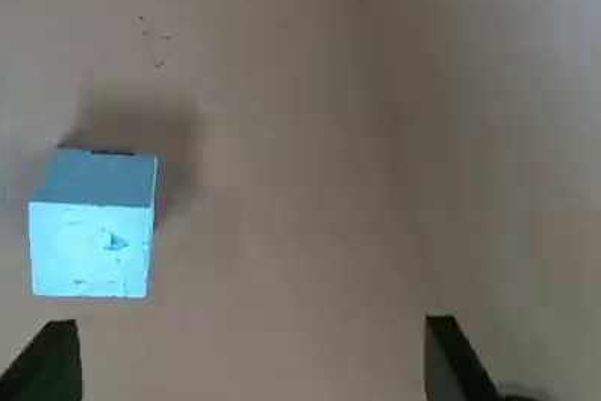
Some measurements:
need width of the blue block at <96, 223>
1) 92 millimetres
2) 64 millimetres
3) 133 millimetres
2
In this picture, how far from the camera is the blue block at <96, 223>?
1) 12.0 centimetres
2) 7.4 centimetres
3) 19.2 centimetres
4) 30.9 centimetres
4
